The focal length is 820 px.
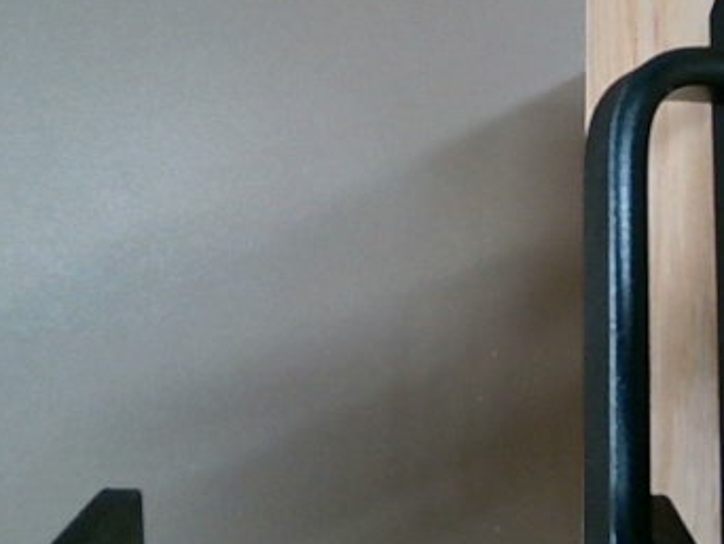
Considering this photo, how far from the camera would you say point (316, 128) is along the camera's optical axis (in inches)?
15.06

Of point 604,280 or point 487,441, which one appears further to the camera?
point 487,441

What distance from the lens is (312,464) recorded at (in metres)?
0.38

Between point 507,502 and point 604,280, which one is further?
point 507,502

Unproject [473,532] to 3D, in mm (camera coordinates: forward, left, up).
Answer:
(389, -52, -121)

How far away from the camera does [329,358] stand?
38.2 cm

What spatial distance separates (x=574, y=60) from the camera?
399mm

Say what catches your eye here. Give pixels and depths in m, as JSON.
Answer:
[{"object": "black bar handle", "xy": [619, 382], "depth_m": 0.134}]

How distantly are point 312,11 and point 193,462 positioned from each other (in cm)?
21.1

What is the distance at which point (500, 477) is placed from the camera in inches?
15.42

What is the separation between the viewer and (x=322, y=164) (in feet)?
1.26

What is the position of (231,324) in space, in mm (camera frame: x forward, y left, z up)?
(376, 57, -23)

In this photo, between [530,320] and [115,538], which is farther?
[530,320]

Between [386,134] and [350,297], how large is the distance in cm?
7.8

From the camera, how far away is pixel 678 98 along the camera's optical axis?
0.15m

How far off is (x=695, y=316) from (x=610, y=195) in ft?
0.17

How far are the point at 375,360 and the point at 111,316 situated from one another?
0.387ft

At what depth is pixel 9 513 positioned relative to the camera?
363 millimetres
